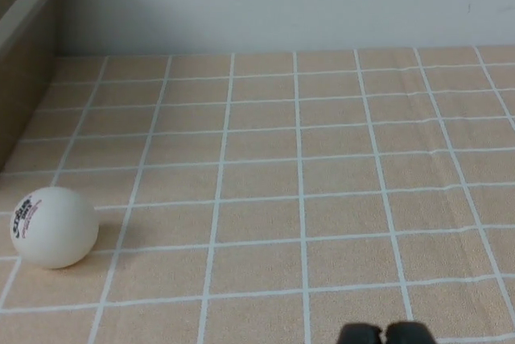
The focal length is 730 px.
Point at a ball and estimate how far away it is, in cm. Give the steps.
Location: (52, 227)
Edges: (39, 265), (69, 189)
Apparent size = sqrt((69 - 39)^2 + (265 - 189)^2) = 82 px
True size ≈ 3.9 cm
Depth = focal length * true size / apparent size = 730 * 3.9 / 82 = 34.7 cm
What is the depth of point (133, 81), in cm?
54.0
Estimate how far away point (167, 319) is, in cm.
33.8
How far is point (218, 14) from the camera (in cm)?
57.2
